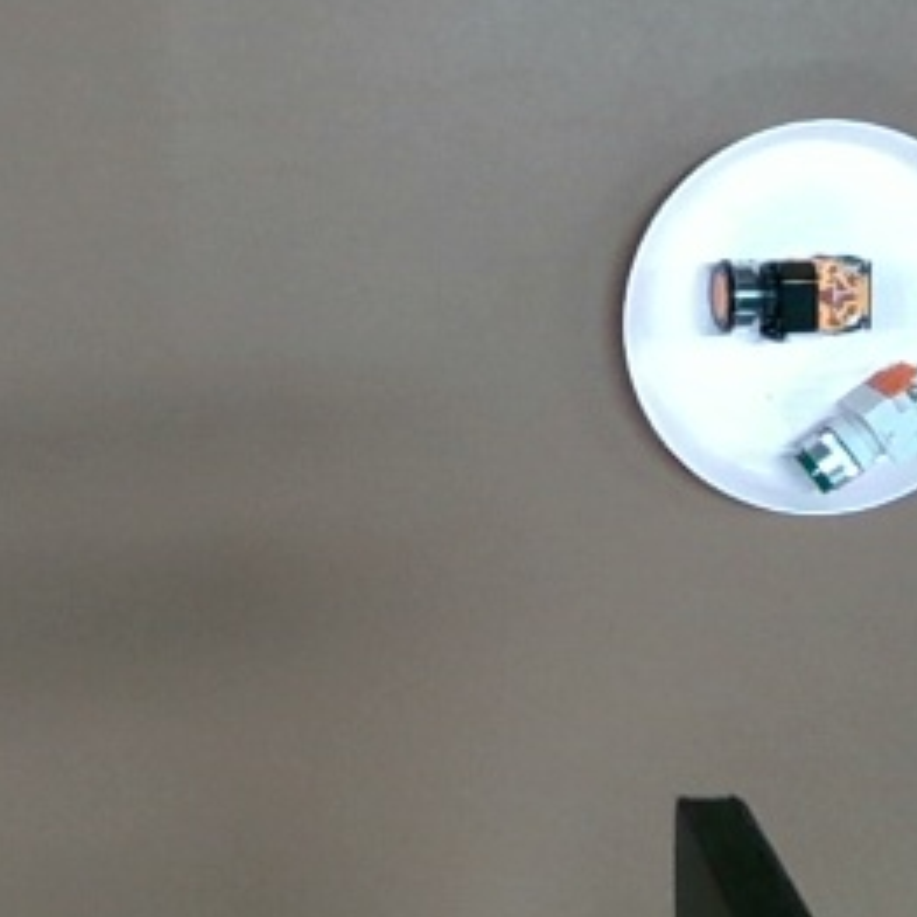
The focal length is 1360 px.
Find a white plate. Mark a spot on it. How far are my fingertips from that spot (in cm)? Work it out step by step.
Where the fingertips would meet: at (275, 827), depth ≈ 16.4 cm
White plate: at (827, 187), depth ≈ 62.7 cm
Ahead = object depth - fingertip depth = 62.7 - 16.4 = 46.3 cm
Right of the fingertips ≈ 22.5 cm
Down from the fingertips ≈ -12.8 cm
Straight-line distance = √(ahead² + right² + down²) = √(46.3² + 22.5² + (-12.8)²) = 53.0 cm
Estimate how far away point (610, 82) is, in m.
0.634
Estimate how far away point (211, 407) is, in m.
0.659
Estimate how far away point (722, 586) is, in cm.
66.0
